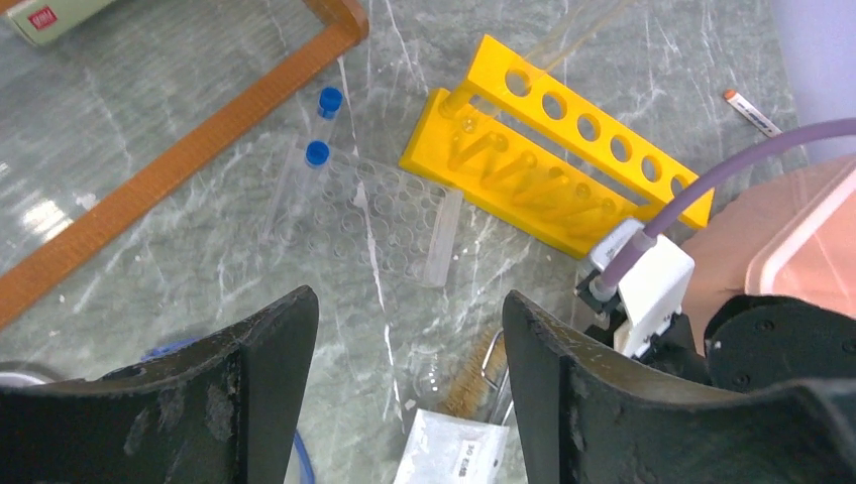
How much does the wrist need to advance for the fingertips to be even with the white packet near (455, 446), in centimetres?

Around 0.6 cm to go.

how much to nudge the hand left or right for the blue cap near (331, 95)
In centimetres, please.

That's 5.1 cm left.

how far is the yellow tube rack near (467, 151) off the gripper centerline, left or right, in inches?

Looks like 1.4 in right.

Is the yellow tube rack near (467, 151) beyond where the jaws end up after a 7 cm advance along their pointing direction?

yep

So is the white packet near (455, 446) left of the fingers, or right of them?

Right for the white packet near (455, 446).

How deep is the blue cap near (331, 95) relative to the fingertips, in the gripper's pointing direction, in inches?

Around 5.8 in to go.

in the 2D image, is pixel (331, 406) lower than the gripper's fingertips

Yep.

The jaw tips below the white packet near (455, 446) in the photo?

Nope.

